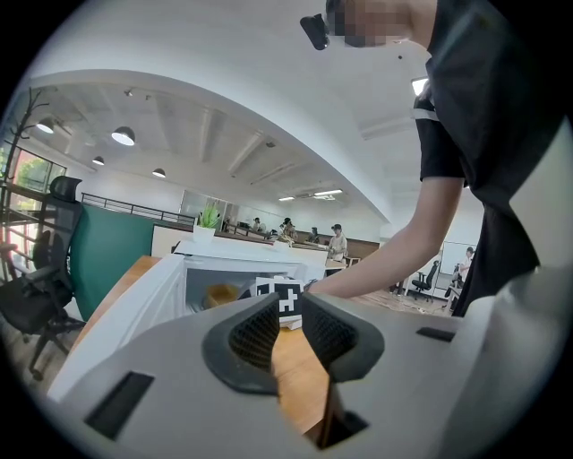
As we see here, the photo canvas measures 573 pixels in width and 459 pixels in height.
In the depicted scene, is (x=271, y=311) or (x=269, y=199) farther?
(x=269, y=199)

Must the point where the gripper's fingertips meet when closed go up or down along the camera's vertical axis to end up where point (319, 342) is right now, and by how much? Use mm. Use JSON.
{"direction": "down", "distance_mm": 29}

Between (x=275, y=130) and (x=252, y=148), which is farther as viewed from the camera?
(x=252, y=148)

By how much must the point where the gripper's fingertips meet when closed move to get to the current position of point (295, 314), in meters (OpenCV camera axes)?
(0.004, 0.083, 0.083)

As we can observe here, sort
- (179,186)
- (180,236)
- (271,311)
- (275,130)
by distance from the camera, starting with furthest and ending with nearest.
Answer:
(179,186)
(275,130)
(180,236)
(271,311)

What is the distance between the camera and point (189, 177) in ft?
13.496

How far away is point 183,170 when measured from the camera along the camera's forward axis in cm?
394.6

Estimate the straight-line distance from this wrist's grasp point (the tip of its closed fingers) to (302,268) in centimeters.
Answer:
31.1

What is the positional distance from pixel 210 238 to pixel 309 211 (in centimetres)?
537.6

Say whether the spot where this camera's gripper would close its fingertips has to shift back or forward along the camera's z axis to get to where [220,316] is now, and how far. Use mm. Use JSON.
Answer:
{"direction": "back", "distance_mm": 44}

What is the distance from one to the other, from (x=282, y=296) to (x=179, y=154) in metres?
5.869

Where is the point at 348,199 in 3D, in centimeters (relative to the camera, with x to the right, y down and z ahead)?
(229.9, -108.7, 477.2)

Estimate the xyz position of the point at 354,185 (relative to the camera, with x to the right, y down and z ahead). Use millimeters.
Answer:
(1183, -760, 2170)

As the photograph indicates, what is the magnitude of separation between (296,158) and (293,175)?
2.969 ft

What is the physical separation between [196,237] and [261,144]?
352.7cm

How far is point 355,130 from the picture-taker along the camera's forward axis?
2.110 m

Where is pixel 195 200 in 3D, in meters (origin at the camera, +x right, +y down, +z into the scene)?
(-3.563, -1.081, 4.576)

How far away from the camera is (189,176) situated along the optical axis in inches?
161.30

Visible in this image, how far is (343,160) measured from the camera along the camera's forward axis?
1.912m

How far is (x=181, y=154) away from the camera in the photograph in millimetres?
3701

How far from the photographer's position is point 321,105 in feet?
5.065

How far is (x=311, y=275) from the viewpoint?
0.409 metres

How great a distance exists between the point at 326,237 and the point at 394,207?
270.5cm

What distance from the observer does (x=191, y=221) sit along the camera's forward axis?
4.539 meters

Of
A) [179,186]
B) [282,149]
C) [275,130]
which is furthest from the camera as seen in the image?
[179,186]

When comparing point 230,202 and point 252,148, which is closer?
point 252,148

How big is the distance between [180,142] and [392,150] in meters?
5.794
